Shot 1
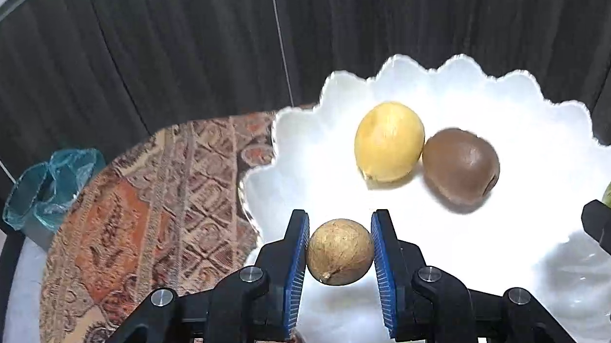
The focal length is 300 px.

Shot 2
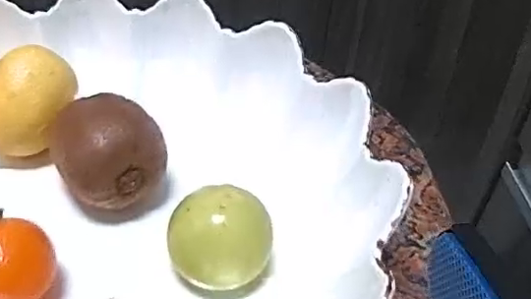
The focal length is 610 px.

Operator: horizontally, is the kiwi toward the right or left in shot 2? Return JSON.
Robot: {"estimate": "left"}
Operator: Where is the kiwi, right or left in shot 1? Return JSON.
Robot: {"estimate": "right"}
